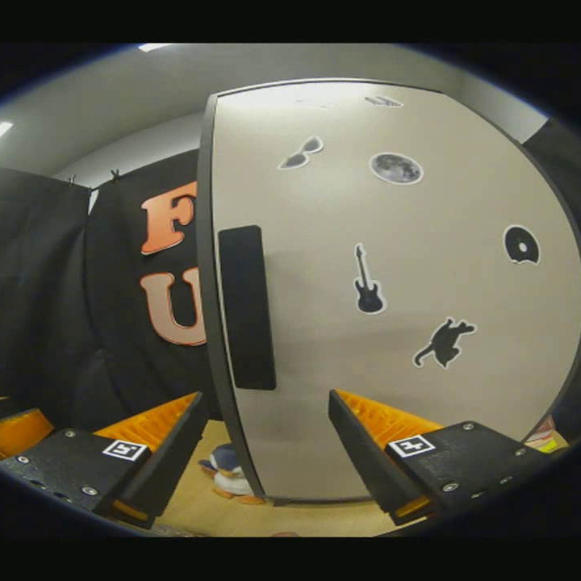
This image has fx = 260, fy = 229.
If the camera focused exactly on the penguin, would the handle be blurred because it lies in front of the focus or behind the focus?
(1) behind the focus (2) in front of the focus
2
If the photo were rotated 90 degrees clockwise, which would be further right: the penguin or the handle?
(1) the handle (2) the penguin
1
